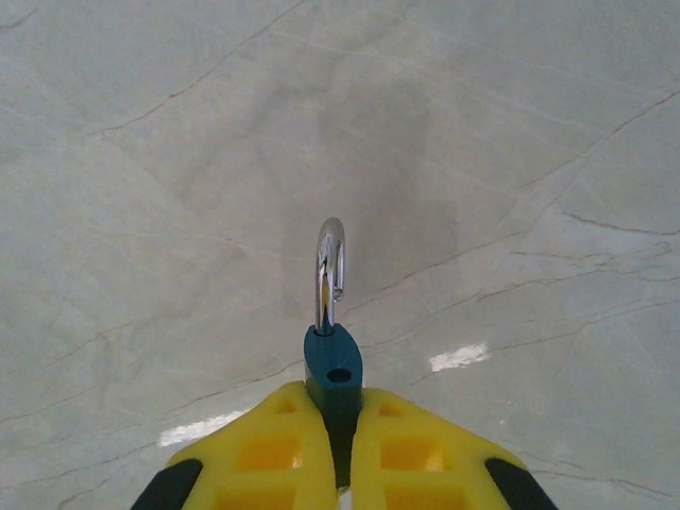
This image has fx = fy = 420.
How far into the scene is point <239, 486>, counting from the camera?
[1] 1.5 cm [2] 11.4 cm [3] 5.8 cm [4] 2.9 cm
3
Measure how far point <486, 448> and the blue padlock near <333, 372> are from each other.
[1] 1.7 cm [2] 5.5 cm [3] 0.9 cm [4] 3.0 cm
4
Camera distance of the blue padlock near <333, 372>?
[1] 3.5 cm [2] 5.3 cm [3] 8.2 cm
3
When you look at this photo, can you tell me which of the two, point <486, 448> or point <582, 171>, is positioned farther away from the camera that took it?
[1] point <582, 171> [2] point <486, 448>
1
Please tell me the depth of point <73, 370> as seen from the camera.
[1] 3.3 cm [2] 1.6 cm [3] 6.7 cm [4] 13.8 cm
4
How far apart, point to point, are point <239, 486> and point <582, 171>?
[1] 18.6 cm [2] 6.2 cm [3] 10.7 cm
3
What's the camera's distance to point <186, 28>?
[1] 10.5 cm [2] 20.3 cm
1
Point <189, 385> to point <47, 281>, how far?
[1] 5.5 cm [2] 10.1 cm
1
